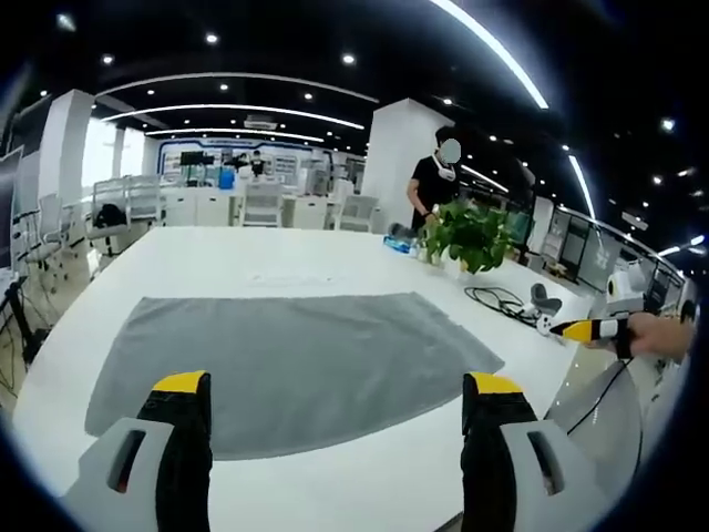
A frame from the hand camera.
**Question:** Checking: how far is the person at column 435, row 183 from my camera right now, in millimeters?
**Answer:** roughly 1615 mm

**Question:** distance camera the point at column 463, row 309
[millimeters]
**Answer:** roughly 610 mm

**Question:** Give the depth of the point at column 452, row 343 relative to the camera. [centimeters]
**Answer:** roughly 44.3 cm

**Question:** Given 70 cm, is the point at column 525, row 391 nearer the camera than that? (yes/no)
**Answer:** yes

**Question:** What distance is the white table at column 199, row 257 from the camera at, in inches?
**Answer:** roughly 24.5 in

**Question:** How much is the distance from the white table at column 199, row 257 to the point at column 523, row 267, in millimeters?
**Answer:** roughly 1982 mm

